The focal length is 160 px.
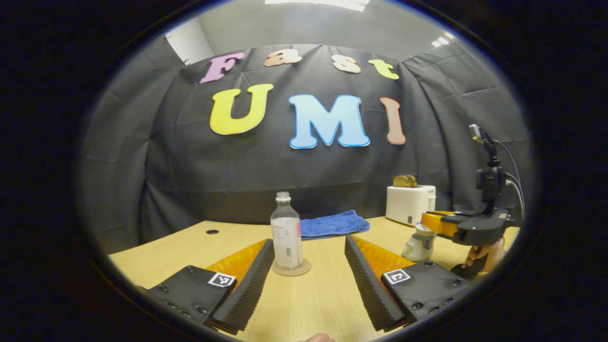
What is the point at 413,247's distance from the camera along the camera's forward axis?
245 millimetres

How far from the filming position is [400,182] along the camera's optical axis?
1.926ft

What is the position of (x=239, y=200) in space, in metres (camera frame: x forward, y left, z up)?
(0.666, 0.308, -0.140)

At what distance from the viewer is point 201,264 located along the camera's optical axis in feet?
0.87

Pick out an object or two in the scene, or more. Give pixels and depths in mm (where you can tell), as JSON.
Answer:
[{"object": "desk", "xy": [161, 251]}, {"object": "white teapot", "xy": [419, 244], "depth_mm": 233}, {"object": "blue towel", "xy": [332, 223], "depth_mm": 585}, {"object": "white toaster", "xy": [409, 204], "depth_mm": 484}, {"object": "water bottle", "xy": [286, 232]}]

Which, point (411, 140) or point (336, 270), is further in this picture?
point (411, 140)

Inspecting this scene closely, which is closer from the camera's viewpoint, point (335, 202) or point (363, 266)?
point (363, 266)

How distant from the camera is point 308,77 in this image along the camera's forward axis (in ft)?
2.37

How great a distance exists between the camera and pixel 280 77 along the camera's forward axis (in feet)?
2.34

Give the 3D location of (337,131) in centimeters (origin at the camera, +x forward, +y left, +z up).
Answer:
(69.3, -15.9, 23.2)

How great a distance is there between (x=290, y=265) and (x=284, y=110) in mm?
727

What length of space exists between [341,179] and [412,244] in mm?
468

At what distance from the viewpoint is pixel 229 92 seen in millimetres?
686

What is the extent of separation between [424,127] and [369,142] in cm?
55.6

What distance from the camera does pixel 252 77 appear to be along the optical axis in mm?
704

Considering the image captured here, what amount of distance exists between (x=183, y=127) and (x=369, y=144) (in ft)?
3.50

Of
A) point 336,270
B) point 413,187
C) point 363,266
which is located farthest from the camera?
point 413,187

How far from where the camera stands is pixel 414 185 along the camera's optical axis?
0.51 m
